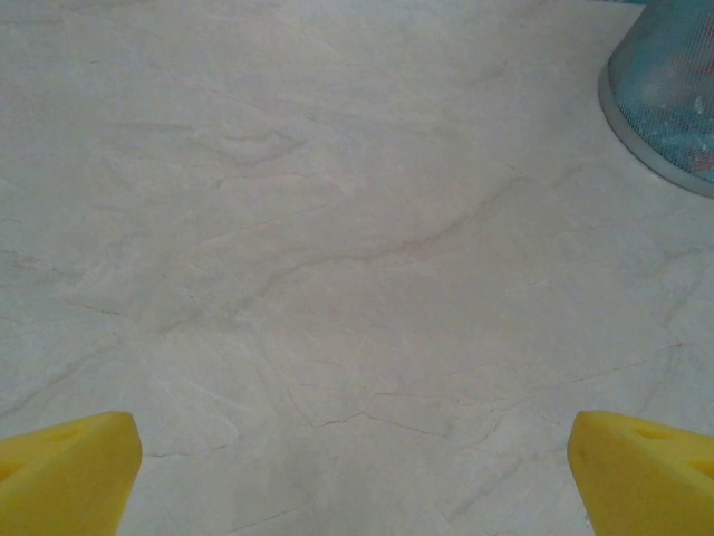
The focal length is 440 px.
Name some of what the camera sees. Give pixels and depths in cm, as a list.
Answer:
- pale marbled table (335, 223): 35.5 cm

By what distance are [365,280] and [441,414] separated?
111mm

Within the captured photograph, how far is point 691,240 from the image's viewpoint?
0.390m

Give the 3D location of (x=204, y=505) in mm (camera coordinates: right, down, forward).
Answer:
(-89, 144, 264)

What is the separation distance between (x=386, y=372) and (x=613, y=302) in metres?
0.199

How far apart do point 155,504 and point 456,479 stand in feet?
0.621

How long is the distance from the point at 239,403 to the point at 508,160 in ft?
1.024

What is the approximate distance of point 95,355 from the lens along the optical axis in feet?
0.960

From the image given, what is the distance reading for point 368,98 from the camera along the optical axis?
1.364ft

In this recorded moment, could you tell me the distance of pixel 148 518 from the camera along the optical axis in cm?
25.8

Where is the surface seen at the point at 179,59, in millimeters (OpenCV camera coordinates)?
(-162, -197, 409)

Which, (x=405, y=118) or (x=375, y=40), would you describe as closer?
(x=405, y=118)

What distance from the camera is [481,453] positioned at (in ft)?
0.968

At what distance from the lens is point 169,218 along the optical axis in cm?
34.1

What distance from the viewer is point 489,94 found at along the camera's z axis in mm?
437

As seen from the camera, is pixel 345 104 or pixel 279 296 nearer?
pixel 279 296

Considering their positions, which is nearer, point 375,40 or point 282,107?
point 282,107

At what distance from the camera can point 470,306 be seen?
1.112 feet
